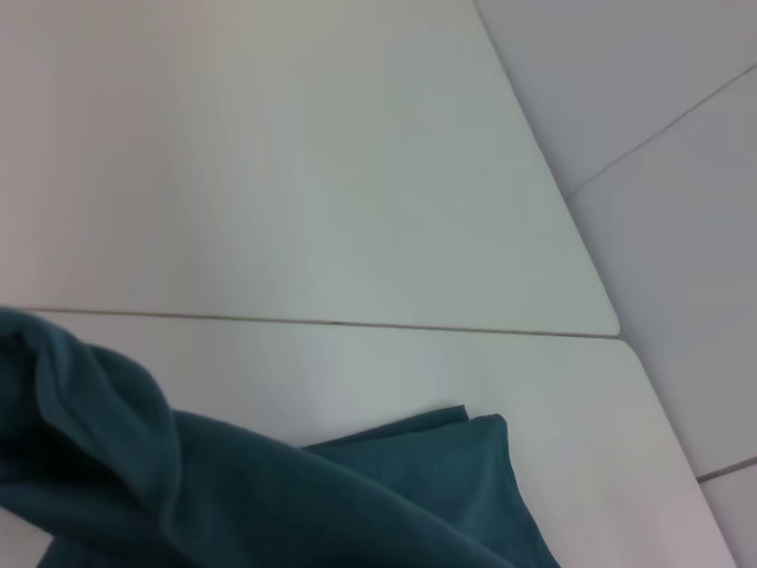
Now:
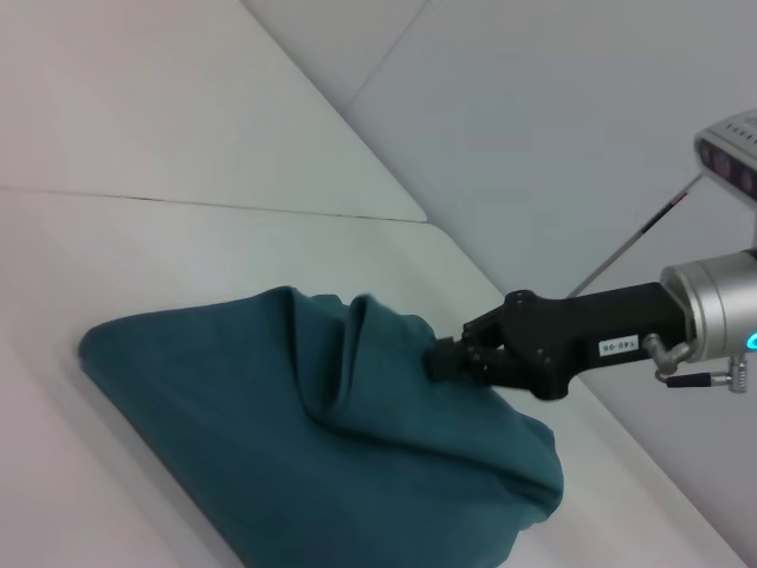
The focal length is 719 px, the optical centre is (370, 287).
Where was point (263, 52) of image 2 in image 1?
[503, 124]
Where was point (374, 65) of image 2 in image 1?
[611, 159]
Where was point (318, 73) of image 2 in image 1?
[553, 149]
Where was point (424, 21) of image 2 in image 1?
[675, 133]
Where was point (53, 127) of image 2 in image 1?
[288, 247]
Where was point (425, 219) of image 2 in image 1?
[616, 332]
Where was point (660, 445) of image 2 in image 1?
out of view
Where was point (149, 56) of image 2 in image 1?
[391, 147]
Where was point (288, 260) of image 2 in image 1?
[455, 391]
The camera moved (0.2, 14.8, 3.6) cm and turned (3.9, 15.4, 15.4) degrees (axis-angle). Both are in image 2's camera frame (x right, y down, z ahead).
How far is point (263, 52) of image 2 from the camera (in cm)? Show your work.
In image 1: (503, 124)
Lens distortion: small
Corrected for the turn = (503, 124) rotated by (-3.9, -15.4, -15.4) degrees = (269, 172)
Parallax in y = 172 - 52 = 120 px
Pixels from centre = 172 - 287 = -115 px
Depth = (focal length × move down - pixels from centre × move ahead) / parallax = (719 × 14.8 - (-115) × 3.6) / 120 = (10641.2 - (-414)) / 120 = 11055.2 / 120 = 92.1 cm
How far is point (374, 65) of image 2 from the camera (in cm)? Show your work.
In image 1: (611, 159)
Lens distortion: small
Corrected for the turn = (611, 159) rotated by (-3.9, -15.4, -15.4) degrees = (377, 182)
Parallax in y = 182 - 65 = 117 px
Pixels from centre = 182 - 287 = -105 px
Depth = (focal length × move down - pixels from centre × move ahead) / parallax = (719 × 14.8 - (-105) × 3.6) / 117 = (10641.2 - (-378)) / 117 = 11019.2 / 117 = 94.2 cm
